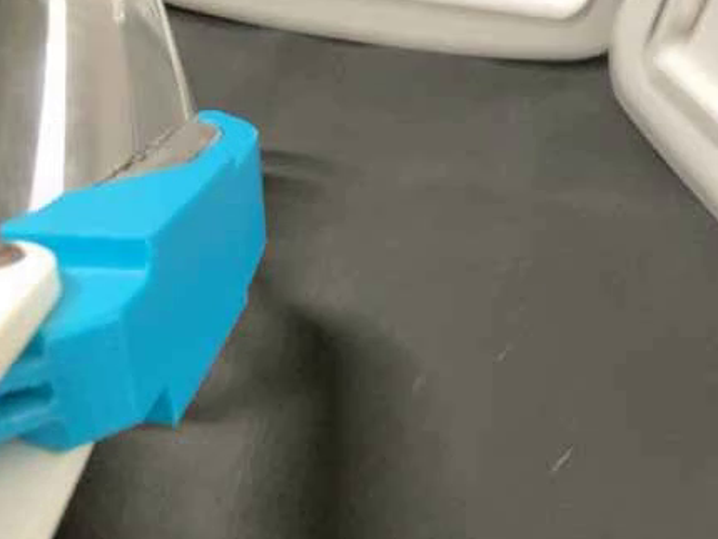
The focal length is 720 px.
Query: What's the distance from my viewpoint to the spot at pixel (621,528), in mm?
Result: Approx. 203 mm.
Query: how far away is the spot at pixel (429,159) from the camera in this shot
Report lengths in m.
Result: Approx. 0.319 m.
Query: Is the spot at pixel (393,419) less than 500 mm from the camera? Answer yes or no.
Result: Yes.
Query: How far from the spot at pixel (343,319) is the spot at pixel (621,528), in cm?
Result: Approx. 10.7 cm.
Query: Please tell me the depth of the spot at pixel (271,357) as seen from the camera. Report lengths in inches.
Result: Approx. 9.3 in.
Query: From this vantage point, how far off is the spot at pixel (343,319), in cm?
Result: Approx. 25.0 cm.
